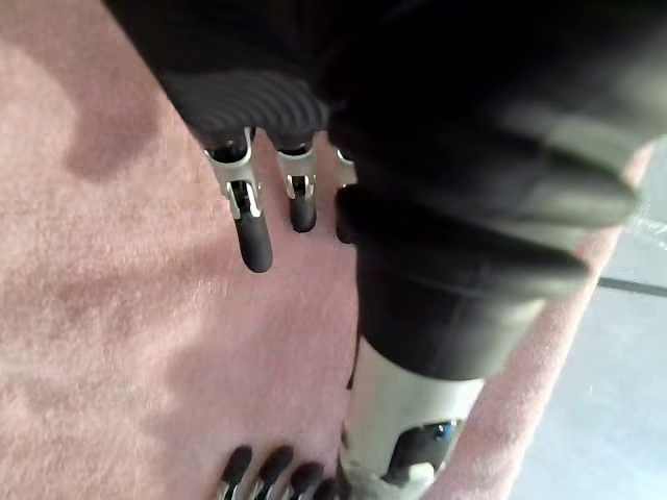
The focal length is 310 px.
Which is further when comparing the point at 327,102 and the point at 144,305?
the point at 144,305

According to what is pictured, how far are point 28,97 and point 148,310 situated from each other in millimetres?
112

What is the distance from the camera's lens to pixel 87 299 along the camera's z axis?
17.1 cm

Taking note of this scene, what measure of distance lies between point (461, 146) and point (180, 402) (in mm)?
220

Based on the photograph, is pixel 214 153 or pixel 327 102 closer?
pixel 327 102

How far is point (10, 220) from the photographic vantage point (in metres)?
0.155

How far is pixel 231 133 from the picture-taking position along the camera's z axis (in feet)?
0.298

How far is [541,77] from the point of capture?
39 millimetres

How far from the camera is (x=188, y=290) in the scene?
18.7 cm

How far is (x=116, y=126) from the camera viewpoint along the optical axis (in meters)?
0.152

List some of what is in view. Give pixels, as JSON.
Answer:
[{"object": "pink cloth", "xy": [116, 311]}]

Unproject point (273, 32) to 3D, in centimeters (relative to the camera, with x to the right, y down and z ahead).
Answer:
(-1.2, -4.1, 5.7)

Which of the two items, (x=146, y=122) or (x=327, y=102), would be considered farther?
(x=146, y=122)

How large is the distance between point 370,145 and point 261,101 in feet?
0.117

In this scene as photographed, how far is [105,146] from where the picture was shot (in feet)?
0.508

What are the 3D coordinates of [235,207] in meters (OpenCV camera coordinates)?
(-0.049, -0.024, 0.144)

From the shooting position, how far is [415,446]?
0.065 m
